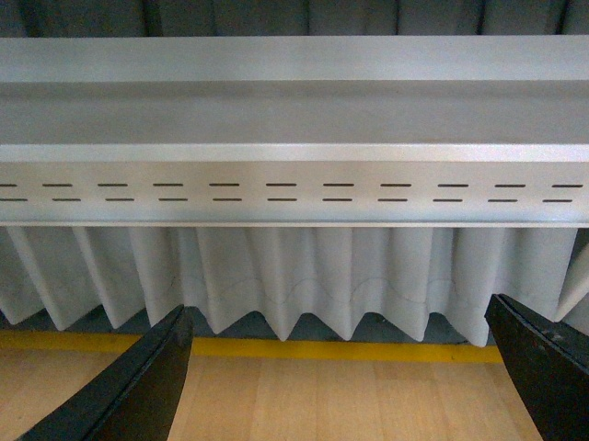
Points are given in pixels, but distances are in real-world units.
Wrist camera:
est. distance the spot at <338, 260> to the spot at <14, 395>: 71.7cm
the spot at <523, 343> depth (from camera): 8.5cm
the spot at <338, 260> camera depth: 73.7cm
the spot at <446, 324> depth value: 82.6cm
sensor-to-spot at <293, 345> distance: 84.2cm
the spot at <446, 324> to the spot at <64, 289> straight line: 85.7cm
